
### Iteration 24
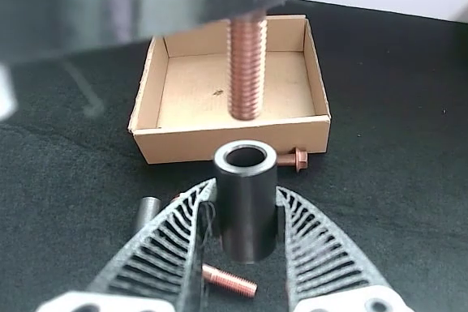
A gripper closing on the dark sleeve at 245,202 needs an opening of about 0.019 meters.

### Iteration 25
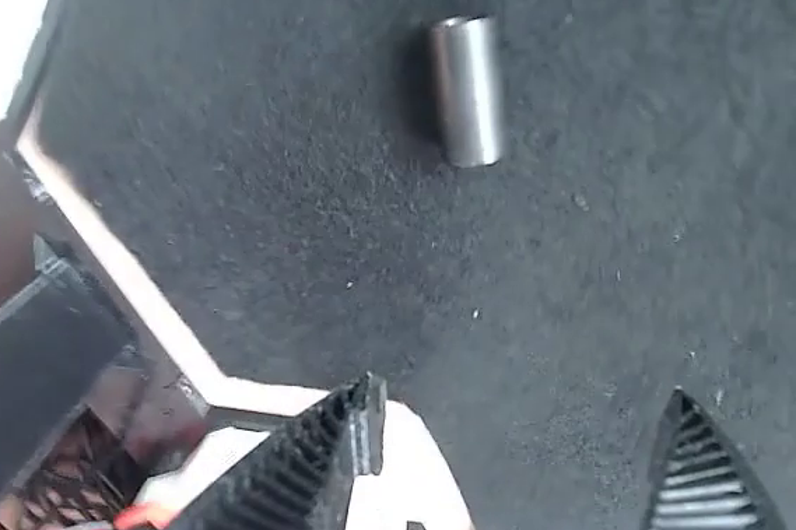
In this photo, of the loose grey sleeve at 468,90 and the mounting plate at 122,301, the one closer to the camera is the loose grey sleeve.
